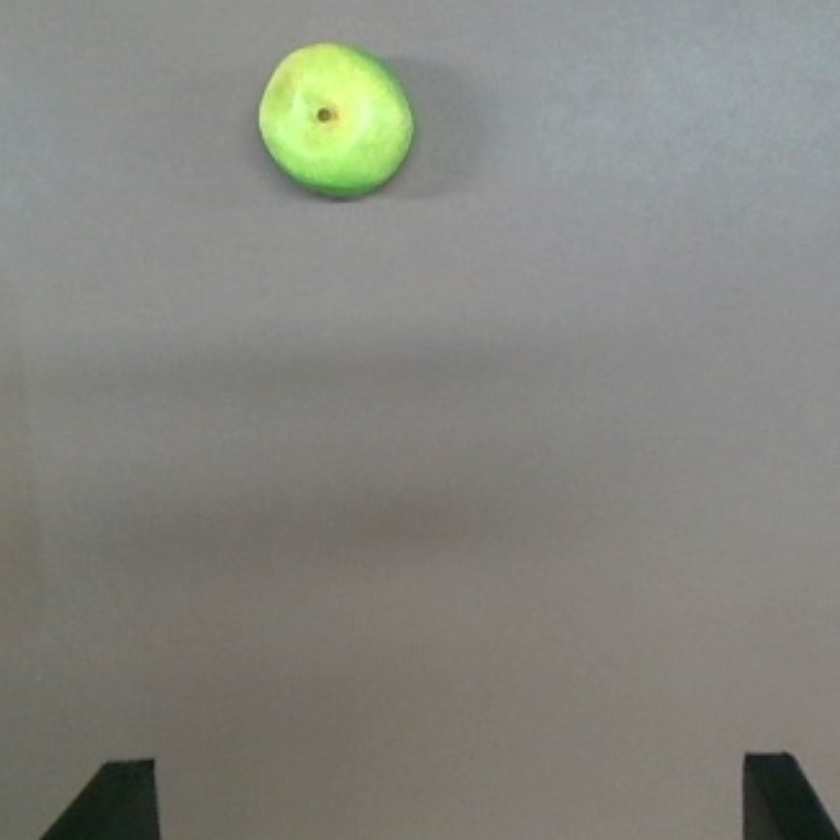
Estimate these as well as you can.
What depth would a depth sensor at the camera report for the apple?

52.1 centimetres

I'm about to grab the apple. How wide is it?

8.2 centimetres

